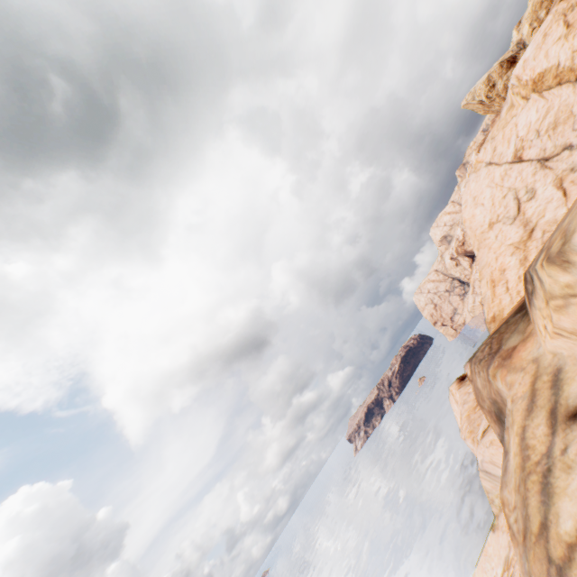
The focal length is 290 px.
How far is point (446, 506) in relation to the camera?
57.8 metres

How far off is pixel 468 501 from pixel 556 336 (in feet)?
214

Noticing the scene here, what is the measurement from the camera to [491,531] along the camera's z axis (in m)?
13.0

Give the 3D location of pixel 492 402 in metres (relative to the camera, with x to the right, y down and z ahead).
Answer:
(6.60, 3.69, 9.33)

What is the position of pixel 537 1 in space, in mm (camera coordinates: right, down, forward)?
(54949, -63296, 63594)

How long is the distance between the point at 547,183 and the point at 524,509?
47.1 ft

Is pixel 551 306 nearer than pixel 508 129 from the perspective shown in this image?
Yes

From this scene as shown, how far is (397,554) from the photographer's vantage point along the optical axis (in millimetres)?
64438

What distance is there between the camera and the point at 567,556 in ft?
15.6

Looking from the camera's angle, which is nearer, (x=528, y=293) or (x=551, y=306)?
(x=551, y=306)

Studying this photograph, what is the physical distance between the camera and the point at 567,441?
558 cm

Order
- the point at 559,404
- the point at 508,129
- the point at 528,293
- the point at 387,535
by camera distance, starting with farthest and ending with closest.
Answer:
the point at 387,535 > the point at 508,129 > the point at 528,293 > the point at 559,404

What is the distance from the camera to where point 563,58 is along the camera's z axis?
11625 millimetres

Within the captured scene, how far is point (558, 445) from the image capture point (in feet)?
18.8

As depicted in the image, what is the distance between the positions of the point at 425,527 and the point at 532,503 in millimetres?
74898

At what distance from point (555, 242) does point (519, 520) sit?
5816 mm

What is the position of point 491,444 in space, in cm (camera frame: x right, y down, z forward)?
(962, 740, 1366)

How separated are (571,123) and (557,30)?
367cm

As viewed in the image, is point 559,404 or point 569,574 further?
point 559,404

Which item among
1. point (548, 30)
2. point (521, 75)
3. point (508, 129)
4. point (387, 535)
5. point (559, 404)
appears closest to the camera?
point (559, 404)

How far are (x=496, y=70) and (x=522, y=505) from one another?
99265 mm

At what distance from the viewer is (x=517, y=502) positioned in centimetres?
637

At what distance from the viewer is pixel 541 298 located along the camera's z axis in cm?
629
